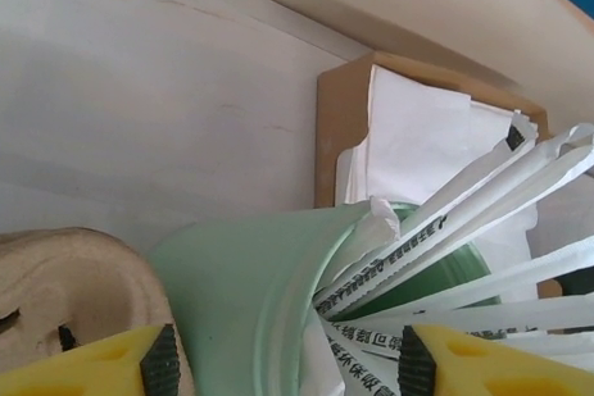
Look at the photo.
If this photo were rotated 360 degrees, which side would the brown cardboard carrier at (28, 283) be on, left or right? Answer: left
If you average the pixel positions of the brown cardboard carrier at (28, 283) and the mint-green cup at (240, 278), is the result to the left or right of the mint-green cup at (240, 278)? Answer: left
